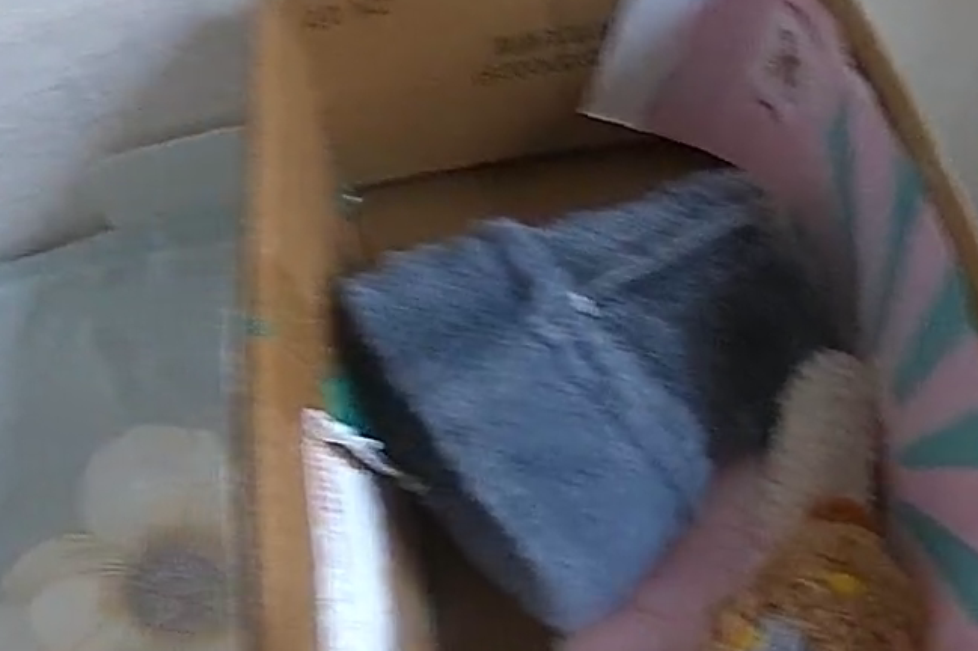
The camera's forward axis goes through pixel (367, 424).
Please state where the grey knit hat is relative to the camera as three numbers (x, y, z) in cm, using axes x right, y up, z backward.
(4.3, 1.2, -19.2)
